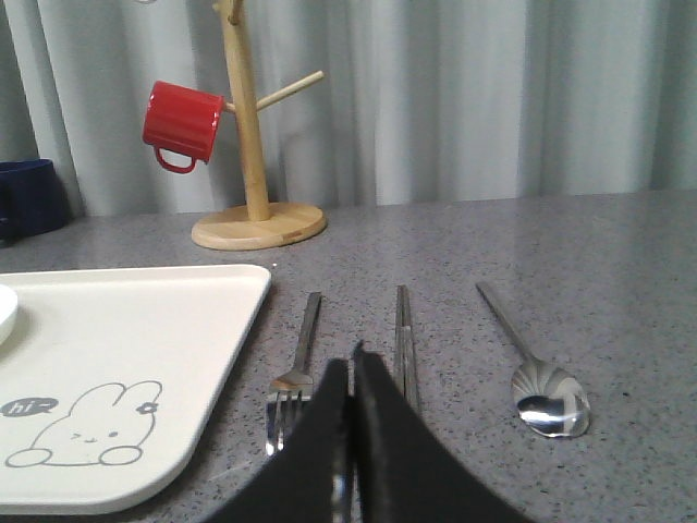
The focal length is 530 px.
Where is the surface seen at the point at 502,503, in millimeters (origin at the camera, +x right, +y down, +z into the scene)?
(19, 30, 64)

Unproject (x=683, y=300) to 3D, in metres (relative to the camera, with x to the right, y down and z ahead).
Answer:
(0.240, 0.036, 0.384)

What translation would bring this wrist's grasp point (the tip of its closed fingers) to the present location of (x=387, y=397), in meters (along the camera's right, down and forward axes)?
(0.004, -0.006, -0.023)

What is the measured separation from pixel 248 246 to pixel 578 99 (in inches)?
16.48

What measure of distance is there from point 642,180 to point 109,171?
2.194 feet

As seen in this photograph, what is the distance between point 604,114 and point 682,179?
0.424 ft

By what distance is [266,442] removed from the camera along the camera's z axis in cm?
26.6

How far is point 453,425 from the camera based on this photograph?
27.1 centimetres

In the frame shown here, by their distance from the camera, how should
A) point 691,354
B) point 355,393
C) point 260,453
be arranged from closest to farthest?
point 355,393
point 260,453
point 691,354

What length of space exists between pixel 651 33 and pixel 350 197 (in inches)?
15.15

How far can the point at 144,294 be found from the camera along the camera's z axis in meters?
0.45

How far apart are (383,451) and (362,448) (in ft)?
0.05

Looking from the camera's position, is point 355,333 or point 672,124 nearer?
point 355,333

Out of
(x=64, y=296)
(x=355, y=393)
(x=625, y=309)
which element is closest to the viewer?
(x=355, y=393)

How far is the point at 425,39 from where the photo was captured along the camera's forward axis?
0.62 m

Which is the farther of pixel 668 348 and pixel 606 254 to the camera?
pixel 606 254

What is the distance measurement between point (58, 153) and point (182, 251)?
272mm

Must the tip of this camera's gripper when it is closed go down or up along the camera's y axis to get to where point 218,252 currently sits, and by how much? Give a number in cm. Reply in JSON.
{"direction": "up", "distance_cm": 2.9}

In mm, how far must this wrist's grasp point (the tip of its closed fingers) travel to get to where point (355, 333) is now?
251

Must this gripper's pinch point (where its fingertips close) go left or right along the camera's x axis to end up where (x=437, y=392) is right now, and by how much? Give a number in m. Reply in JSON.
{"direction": "right", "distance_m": 0.048}

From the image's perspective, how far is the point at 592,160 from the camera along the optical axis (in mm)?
654

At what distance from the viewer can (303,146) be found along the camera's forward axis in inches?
26.16

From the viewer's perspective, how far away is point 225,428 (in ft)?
0.92

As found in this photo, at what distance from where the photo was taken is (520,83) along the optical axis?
620 millimetres

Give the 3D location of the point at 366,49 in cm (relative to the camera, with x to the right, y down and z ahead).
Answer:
(2.5, -23.0, 62.2)

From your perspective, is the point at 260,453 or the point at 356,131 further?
the point at 356,131

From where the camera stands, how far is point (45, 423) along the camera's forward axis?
29.2 cm
